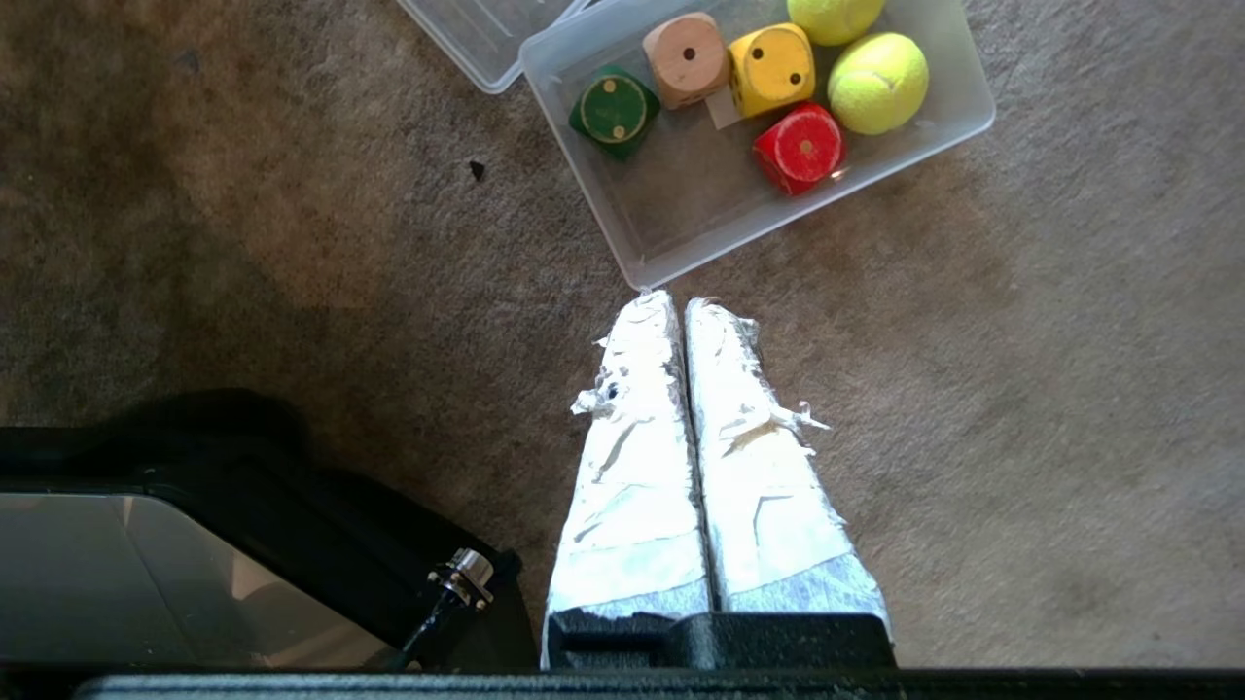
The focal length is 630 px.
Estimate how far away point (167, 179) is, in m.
0.49
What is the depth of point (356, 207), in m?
0.50
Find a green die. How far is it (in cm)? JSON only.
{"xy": [614, 108], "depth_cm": 42.7}
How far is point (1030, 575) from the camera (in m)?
0.57
